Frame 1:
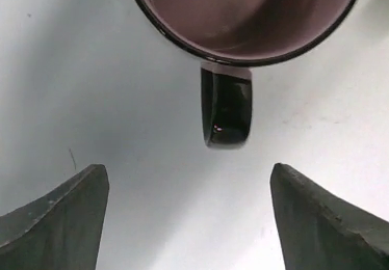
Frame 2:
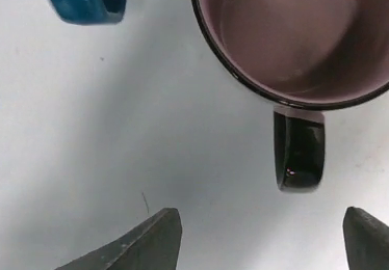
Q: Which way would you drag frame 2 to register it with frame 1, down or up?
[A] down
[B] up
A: B
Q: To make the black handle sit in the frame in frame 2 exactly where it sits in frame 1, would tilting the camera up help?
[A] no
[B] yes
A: A
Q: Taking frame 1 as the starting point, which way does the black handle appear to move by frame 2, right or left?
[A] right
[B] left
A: A
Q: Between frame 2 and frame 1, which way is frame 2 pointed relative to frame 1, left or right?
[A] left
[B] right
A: A
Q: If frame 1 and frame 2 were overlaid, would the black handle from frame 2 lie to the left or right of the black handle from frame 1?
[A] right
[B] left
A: A
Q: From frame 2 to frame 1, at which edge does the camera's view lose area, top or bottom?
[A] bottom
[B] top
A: B
